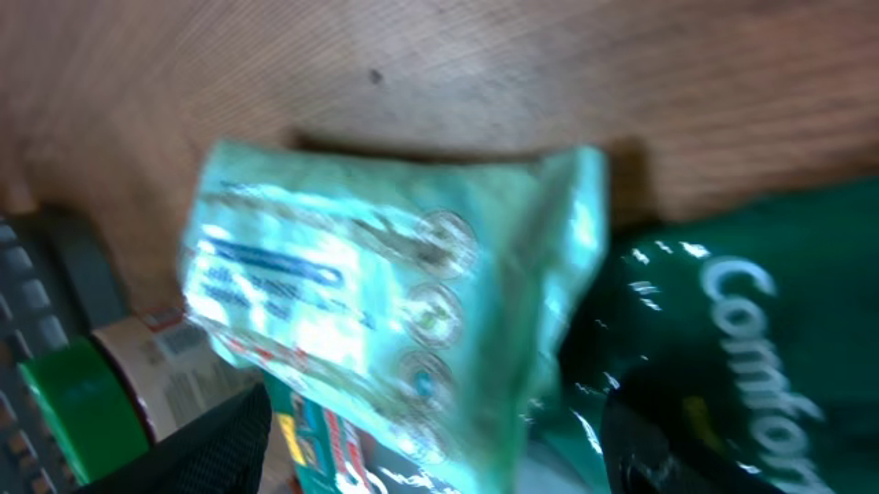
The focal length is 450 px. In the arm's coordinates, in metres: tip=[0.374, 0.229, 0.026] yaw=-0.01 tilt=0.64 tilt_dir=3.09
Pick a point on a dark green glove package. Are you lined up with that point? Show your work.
Dark green glove package: pixel (742, 331)
Where the gripper would land if lowered straight down: (437, 405)
Offset right in the picture ≈ 0.048 m
Offset up in the picture ≈ 0.022 m
Picture right, in the arm's axes = (cos(yaw), sin(yaw)) = (cos(-0.01), sin(-0.01)) = (1.000, -0.010)
Picture up, in the arm's axes = (-sin(yaw), cos(yaw)) = (0.010, 1.000)
Move = offset right · picture right + offset up · picture up = 0.048 · (1.000, -0.010) + 0.022 · (0.010, 1.000) = (0.048, 0.022) m
Target = tip + move = (0.374, 0.229) + (0.048, 0.022) = (0.422, 0.251) m
Length of the move = √(0.048² + 0.022²) = 0.053 m
Lined up (within 0.02 m)? 0.053 ≥ 0.02, so no
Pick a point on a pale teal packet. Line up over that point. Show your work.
Pale teal packet: pixel (371, 288)
Where the gripper would land if lowered straight down: (437, 405)
Offset right in the picture ≈ -0.021 m
Offset up in the picture ≈ 0.020 m
Picture right, in the arm's axes = (cos(yaw), sin(yaw)) = (cos(-0.01), sin(-0.01)) = (1.000, -0.010)
Picture up, in the arm's axes = (-sin(yaw), cos(yaw)) = (0.010, 1.000)
Move = offset right · picture right + offset up · picture up = -0.021 · (1.000, -0.010) + 0.020 · (0.010, 1.000) = (-0.021, 0.020) m
Target = tip + move = (0.374, 0.229) + (-0.021, 0.020) = (0.353, 0.249) m
Length of the move = √((-0.021)² + 0.020²) = 0.029 m
Lined up already (within 0.02 m)? 0.029 ≥ 0.02, so no
